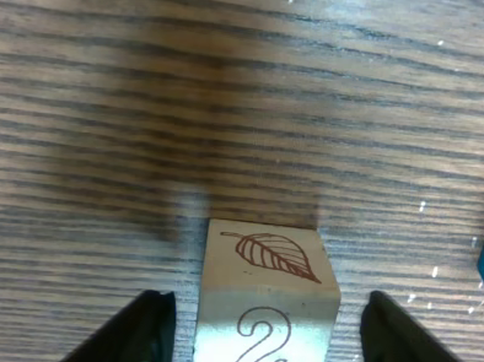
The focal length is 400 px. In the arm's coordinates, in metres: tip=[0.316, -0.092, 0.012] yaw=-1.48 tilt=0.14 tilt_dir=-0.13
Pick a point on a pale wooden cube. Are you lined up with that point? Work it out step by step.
Pale wooden cube: at (270, 292)
Where the gripper would land: (250, 313)
Gap right in the picture ≈ 0.004 m
Gap up in the picture ≈ 0.012 m
Picture right, in the arm's axes = (cos(yaw), sin(yaw)) = (cos(-1.48), sin(-1.48)) = (0.091, -0.996)
Picture up, in the arm's axes = (-sin(yaw), cos(yaw)) = (0.996, 0.091)
Move = gap right × picture right + gap up × picture up = 0.004 × (0.091, -0.996) + 0.012 × (0.996, 0.091) = (0.012, -0.003) m
New position = tip + move = (0.316, -0.092) + (0.012, -0.003) = (0.328, -0.095) m
Distance to move = √(0.012² + (-0.003)²) = 0.012 m
Lined up (within 0.02 m)? 0.012 < 0.02, so yes
